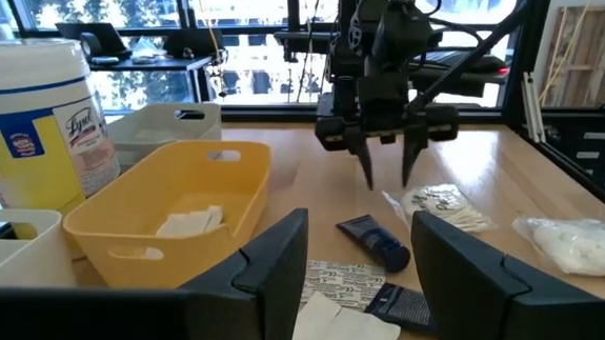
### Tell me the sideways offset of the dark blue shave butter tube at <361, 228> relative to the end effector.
Right 26 millimeters.

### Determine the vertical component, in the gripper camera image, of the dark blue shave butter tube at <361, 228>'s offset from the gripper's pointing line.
Down 142 millimeters.

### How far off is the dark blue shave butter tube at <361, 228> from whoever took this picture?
379 millimeters.

